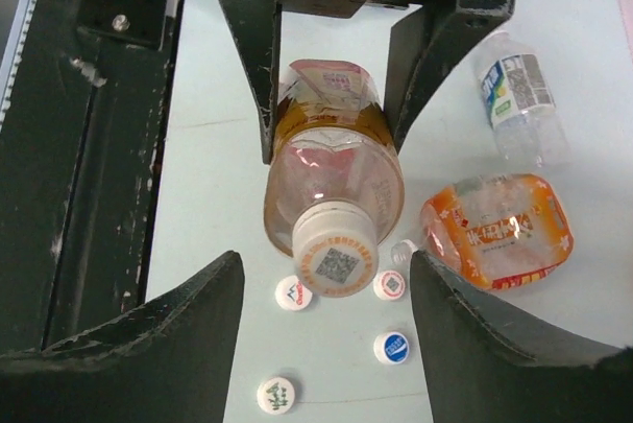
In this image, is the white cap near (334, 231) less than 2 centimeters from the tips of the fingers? Yes
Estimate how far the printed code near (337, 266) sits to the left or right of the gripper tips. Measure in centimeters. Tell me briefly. Something like 0.4 centimeters right.
